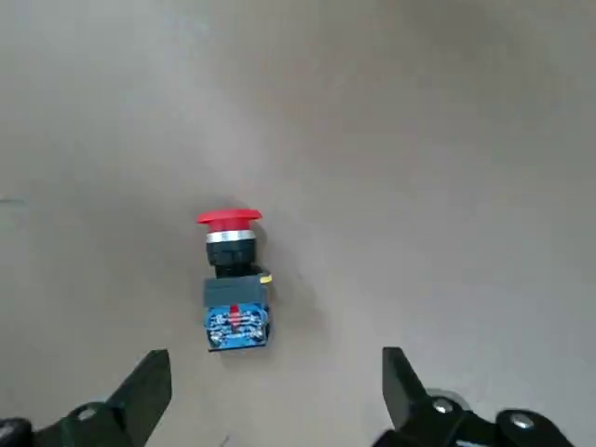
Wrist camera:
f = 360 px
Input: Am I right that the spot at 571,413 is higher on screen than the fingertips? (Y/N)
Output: N
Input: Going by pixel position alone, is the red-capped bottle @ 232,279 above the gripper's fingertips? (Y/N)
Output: Y
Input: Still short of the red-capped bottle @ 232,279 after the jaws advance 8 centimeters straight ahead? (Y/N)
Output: N
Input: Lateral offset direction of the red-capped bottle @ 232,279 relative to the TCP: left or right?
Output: left
